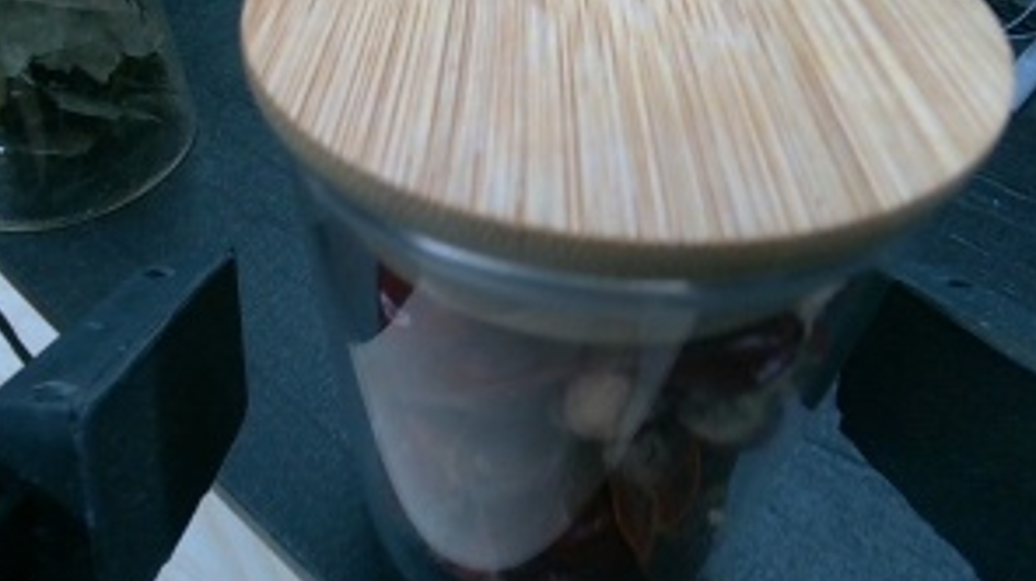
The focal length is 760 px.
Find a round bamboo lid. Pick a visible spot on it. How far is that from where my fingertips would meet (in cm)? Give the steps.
Where the fingertips would meet: at (530, 295), depth ~ 11.2 cm
Round bamboo lid: at (624, 71), depth ~ 6.0 cm
Ahead = object depth - fingertip depth = 6.0 - 11.2 = -5.2 cm
Right of the fingertips ~ 0.3 cm
Down from the fingertips ~ -2.2 cm
Straight-line distance = sqrt(ahead**2 + right**2 + down**2) = sqrt((-5.2)**2 + 0.3**2 + (-2.2)**2) = 5.7 cm
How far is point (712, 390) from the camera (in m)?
0.069
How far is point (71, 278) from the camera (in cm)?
16.3
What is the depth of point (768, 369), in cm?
6.8
